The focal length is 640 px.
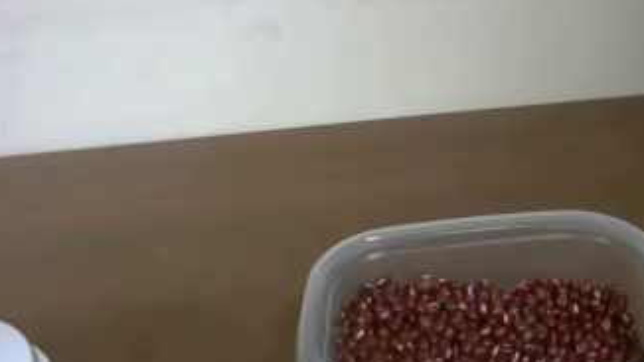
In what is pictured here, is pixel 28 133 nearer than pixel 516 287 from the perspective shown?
No

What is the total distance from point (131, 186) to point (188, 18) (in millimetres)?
158

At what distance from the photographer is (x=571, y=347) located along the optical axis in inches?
10.60

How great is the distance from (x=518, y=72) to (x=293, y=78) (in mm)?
216

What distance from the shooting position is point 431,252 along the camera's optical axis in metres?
0.312

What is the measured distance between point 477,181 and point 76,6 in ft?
1.259

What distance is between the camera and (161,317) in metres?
0.410

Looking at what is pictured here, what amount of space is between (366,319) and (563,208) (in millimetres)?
225

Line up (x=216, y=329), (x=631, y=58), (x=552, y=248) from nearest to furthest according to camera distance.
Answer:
1. (x=552, y=248)
2. (x=216, y=329)
3. (x=631, y=58)

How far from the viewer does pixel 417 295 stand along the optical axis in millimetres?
300

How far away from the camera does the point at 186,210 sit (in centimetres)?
52.7

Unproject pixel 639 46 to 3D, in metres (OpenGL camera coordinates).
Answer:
(0.305, 0.130, -0.577)

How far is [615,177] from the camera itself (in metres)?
0.470

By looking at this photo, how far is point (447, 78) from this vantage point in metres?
0.609

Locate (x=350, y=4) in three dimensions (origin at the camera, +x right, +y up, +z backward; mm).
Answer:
(28, 158, -585)

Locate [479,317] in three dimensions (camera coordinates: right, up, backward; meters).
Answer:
(0.073, -0.063, -0.287)

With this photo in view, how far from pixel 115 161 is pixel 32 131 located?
0.099 metres

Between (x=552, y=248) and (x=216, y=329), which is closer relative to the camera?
(x=552, y=248)

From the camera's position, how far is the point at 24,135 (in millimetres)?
671

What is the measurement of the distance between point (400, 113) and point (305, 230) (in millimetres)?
207

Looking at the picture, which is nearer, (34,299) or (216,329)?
(216,329)

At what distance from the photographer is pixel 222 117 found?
2.123 feet

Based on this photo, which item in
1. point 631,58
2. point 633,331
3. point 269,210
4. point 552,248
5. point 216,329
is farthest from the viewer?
point 631,58
